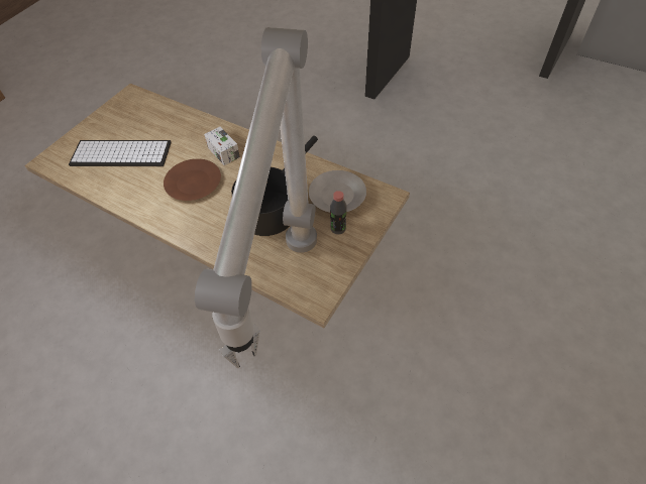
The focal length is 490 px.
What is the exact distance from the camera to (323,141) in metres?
2.742

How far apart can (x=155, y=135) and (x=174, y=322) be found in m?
0.785

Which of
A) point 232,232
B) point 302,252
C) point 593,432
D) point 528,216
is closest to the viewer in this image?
point 232,232

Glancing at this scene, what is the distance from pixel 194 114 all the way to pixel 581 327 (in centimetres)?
178.1

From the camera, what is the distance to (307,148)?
5.315 feet

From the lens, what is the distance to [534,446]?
1778 millimetres

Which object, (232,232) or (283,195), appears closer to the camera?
(232,232)

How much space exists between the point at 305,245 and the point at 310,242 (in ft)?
0.061

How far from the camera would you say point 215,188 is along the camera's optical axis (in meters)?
1.679

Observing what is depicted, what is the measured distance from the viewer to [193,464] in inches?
68.84

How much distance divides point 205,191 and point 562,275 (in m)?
1.567

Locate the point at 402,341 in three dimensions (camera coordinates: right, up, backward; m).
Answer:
(0.319, -0.403, -2.022)

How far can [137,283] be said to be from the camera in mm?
2207

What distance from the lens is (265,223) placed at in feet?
4.985

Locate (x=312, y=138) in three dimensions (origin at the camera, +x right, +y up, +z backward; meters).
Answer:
(-0.037, 0.343, -1.632)

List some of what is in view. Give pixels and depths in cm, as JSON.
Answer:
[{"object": "keyboard", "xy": [120, 153], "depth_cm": 179.4}, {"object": "bottle", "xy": [338, 214], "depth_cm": 149.1}, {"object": "plate", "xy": [334, 183], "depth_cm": 170.0}]

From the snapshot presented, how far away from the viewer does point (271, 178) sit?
1.637m

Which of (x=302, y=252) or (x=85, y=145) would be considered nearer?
(x=302, y=252)
